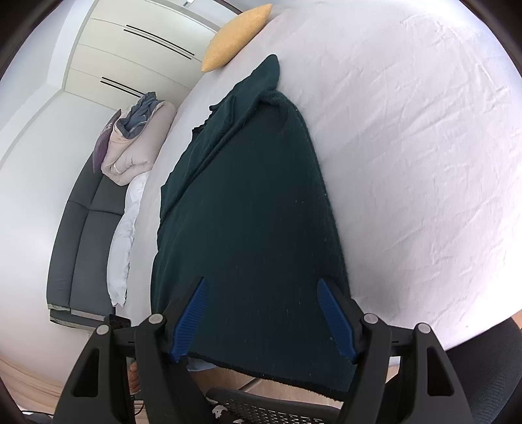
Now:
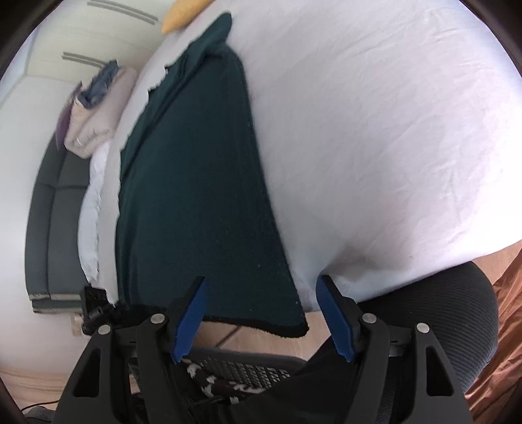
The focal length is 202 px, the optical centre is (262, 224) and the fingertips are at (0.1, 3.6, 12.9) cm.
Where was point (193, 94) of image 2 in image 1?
[249, 144]
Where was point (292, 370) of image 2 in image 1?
[329, 421]
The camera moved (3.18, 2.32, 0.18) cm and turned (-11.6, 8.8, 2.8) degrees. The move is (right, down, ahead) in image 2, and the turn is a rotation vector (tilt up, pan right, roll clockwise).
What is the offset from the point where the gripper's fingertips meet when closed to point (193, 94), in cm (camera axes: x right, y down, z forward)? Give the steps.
In image 1: (249, 144)
Lens distortion: too large to triangulate
Depth ≈ 21.8 cm
Right of the camera ≈ -9.3 cm
Down from the camera ≈ -17.6 cm
From the fingertips = (right, down, depth) - fingertips = (-9.3, -17.6, 21.8) - (0.1, 3.6, 12.9) = (-9.4, -21.2, 8.9) cm
Would the fingertips close on that exact spot? no
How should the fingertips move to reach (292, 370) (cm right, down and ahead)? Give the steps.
In image 1: (329, 421)
Lens distortion: too large to triangulate
Depth ≈ 25.7 cm
Right of the camera ≈ 4.8 cm
Down from the camera ≈ 23.3 cm
From the fingertips = (right, down, depth) - fingertips = (4.8, 23.3, 25.7) - (0.1, 3.6, 12.9) = (4.7, 19.7, 12.8) cm
Would the fingertips close on that exact spot? no
